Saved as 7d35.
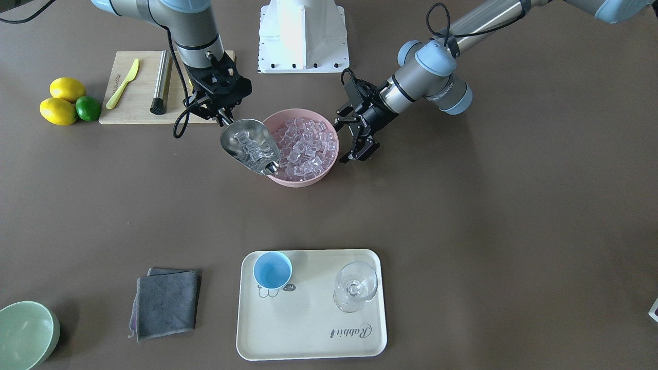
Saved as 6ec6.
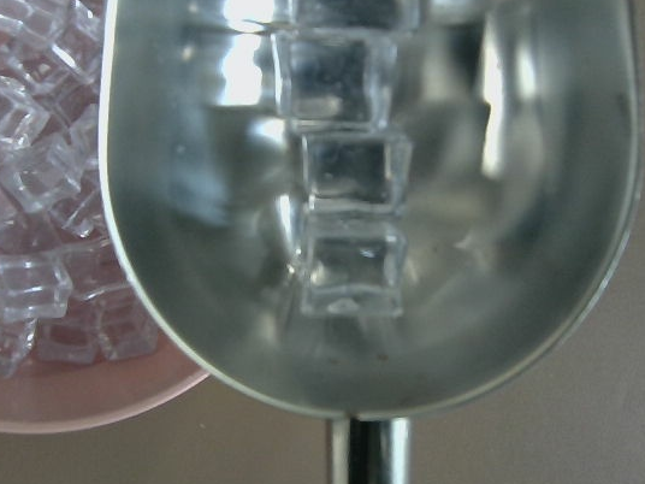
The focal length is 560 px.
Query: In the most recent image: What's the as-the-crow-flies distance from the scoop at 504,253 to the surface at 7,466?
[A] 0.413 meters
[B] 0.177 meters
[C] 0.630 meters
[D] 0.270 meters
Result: D
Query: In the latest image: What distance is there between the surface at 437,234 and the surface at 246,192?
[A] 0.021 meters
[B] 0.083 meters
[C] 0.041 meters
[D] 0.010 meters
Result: C
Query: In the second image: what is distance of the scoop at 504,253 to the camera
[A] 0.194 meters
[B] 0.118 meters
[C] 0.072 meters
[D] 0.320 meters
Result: B
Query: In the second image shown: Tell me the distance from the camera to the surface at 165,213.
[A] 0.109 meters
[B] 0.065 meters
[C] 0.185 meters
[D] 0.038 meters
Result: A
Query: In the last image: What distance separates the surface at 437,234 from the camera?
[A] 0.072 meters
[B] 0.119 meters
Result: B
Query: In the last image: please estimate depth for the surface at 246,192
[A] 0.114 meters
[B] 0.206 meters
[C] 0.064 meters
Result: A
